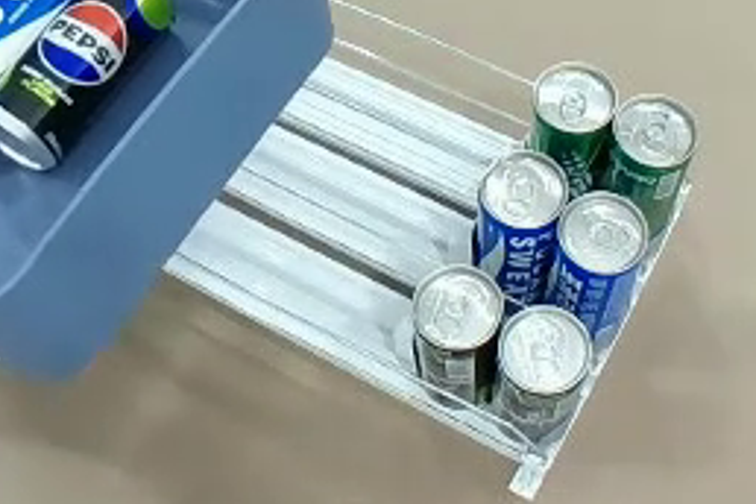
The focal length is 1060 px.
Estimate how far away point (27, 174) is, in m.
0.591
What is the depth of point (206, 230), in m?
0.767
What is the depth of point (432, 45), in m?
0.820
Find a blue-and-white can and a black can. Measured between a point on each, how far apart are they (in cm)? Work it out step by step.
Blue-and-white can: pixel (599, 232), depth ≈ 57.6 cm
Black can: pixel (98, 36), depth ≈ 57.1 cm
Difference in the image plane ≈ 30.0 cm
Depth difference = 57.6 - 57.1 = 0.5 cm
Straight-line distance = √(difference in the image plane² + depth difference²) = √(30.0² + 0.5²) = 30.0 cm
